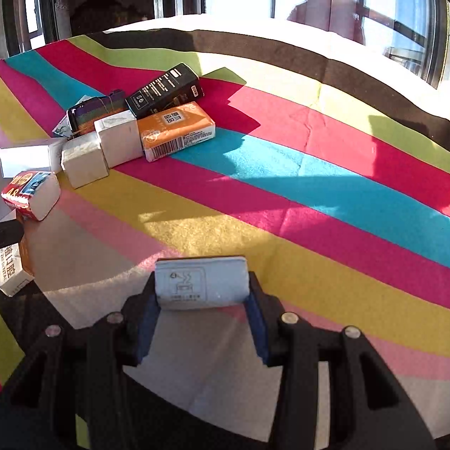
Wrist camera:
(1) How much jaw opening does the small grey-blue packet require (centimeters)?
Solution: 2.6 cm.
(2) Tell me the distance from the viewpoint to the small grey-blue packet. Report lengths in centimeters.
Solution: 10.0 cm.
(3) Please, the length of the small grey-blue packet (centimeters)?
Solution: 4.5 cm.
